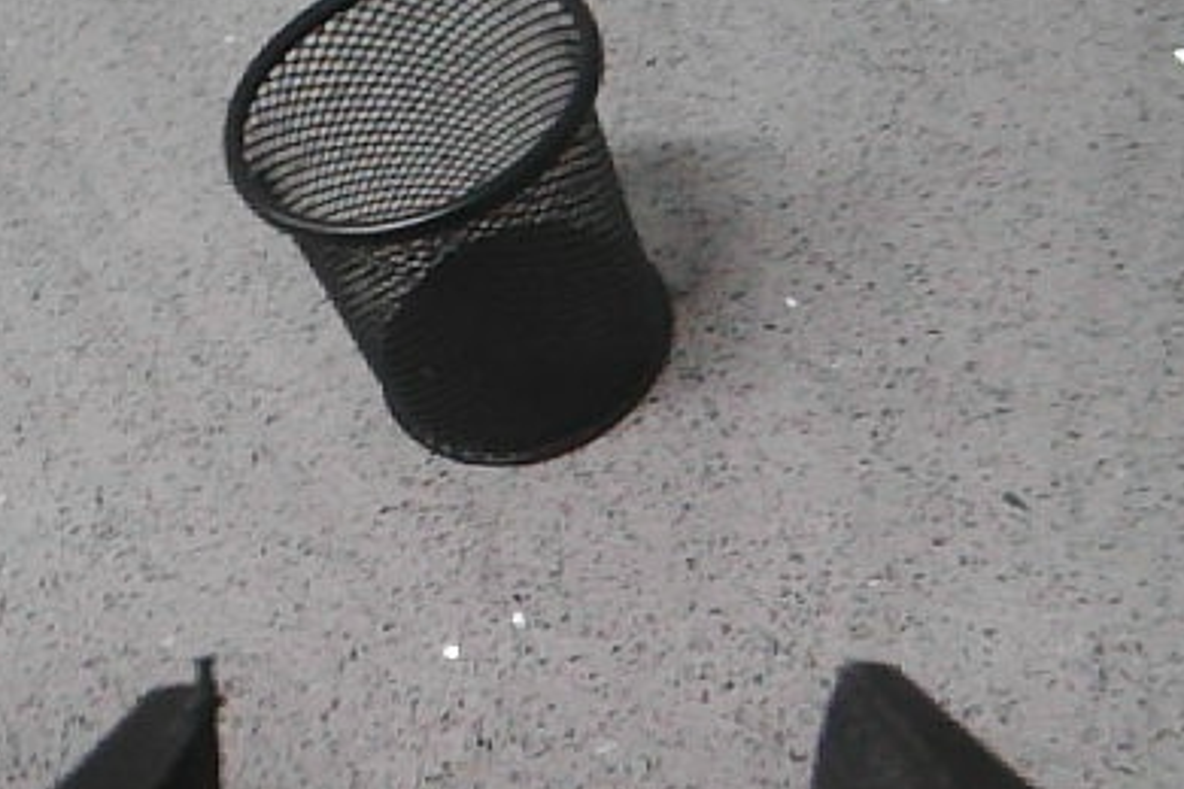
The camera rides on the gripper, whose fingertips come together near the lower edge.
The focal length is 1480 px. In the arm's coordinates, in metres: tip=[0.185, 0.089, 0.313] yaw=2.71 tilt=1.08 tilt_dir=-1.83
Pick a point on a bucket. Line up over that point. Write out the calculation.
Bucket: at (459, 216)
Going straight down, the gripper lands: below the picture
Gap right in the picture: about -0.042 m
Gap up in the picture: about 0.171 m
Picture right, in the arm's axes = (cos(yaw), sin(yaw)) = (cos(2.71), sin(2.71)) = (-0.908, 0.418)
Picture up, in the arm's axes = (-sin(yaw), cos(yaw)) = (-0.418, -0.908)
Move = gap right * picture right + gap up * picture up = -0.042 * (-0.908, 0.418) + 0.171 * (-0.418, -0.908) = (-0.033, -0.173) m
Target = tip + move = (0.185, 0.089) + (-0.033, -0.173) = (0.152, -0.084) m
Length of the move = sqrt((-0.033)^2 + (-0.173)^2) = 0.176 m
Lined up to begin with (within 0.02 m)? 0.176 >= 0.02, so no
